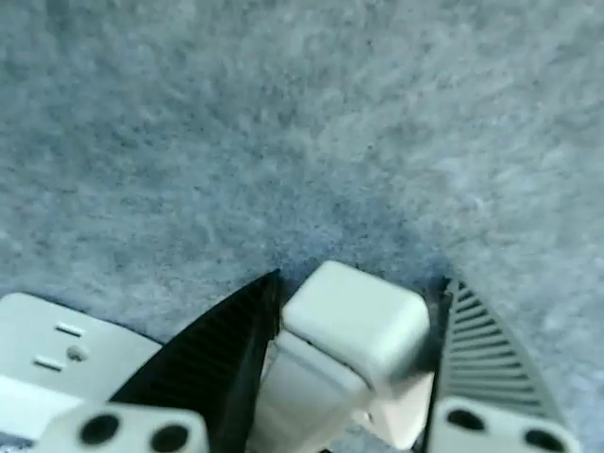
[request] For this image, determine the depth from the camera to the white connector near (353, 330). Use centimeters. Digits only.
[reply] 9.9
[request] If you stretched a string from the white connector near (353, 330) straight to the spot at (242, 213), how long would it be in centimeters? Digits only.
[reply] 3.9
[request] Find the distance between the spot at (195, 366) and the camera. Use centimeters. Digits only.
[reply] 9.1
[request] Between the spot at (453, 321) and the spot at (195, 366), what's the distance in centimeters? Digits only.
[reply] 6.0
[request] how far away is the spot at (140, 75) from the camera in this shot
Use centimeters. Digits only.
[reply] 9.0
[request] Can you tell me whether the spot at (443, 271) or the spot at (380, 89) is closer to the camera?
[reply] spot at (380, 89)
